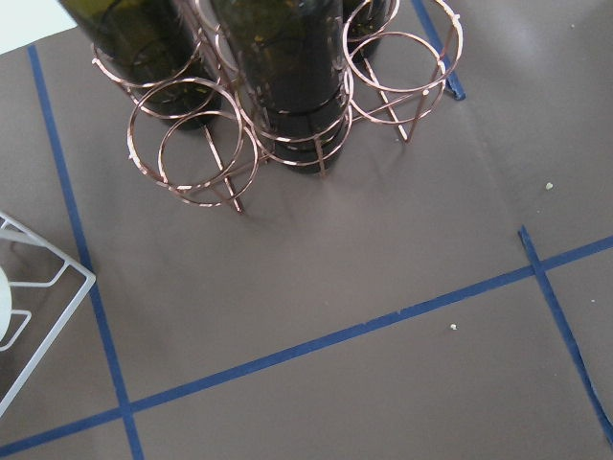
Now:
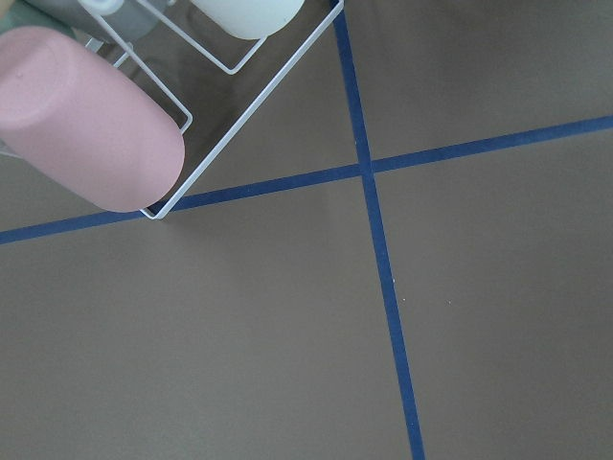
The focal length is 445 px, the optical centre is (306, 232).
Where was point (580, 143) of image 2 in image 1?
[298, 365]
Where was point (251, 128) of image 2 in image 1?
[28, 387]
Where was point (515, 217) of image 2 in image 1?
[253, 437]
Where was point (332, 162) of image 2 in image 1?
[97, 408]
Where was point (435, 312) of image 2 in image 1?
out of view
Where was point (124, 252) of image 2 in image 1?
out of view
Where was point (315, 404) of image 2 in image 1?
out of view
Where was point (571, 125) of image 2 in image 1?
[288, 350]
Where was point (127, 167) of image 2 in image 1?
out of view
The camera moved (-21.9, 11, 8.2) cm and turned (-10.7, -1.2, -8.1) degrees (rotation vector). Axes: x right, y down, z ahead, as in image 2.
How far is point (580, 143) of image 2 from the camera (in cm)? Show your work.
Match in image 1: (298, 365)
Lens distortion: small
Without the rotation = (298, 365) rotated by (10.7, 1.2, 8.1) degrees = (295, 277)
Parallax in x = 295 - 580 = -285 px
Pixels from centre = 295 - 306 = -11 px
Depth = (focal length · move right - pixels from centre · move ahead) / parallax = (445 · (-21.9) - (-11) · 8.2) / (-285) = (-9745.5 - (-90.2)) / (-285) = -9655.3 / (-285) = 33.9 cm
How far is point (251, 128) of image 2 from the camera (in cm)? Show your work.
Match in image 1: (28, 387)
Lens distortion: small
Without the rotation = (28, 387) rotated by (10.7, 1.2, 8.1) degrees = (38, 260)
Parallax in x = 38 - 251 = -213 px
Pixels from centre = 38 - 306 = -268 px
Depth = (focal length · move right - pixels from centre · move ahead) / parallax = (445 · (-21.9) - (-268) · 8.2) / (-213) = (-9745.5 - (-2197.6)) / (-213) = -7547.9 / (-213) = 35.4 cm
